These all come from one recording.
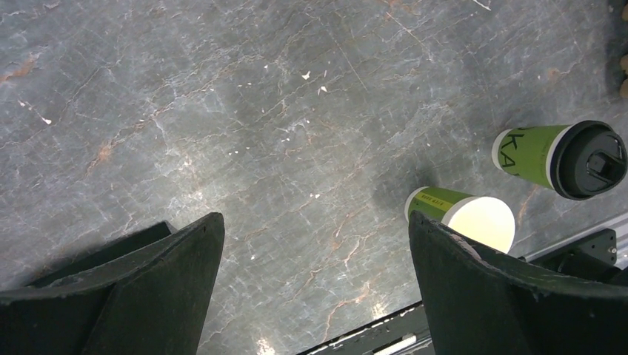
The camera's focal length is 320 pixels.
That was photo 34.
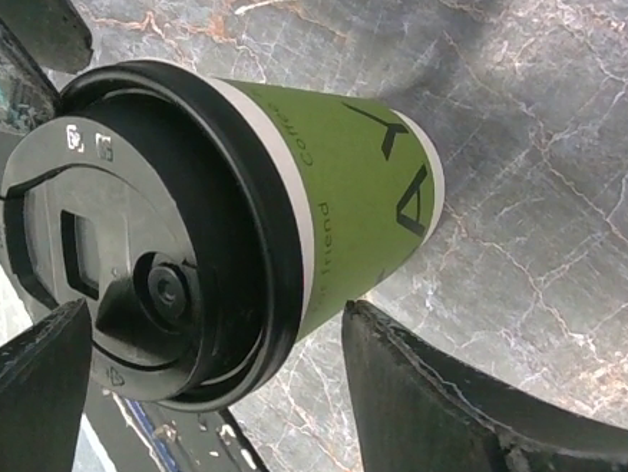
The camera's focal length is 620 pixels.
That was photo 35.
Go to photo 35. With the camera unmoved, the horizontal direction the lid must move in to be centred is right.
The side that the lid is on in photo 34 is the right.
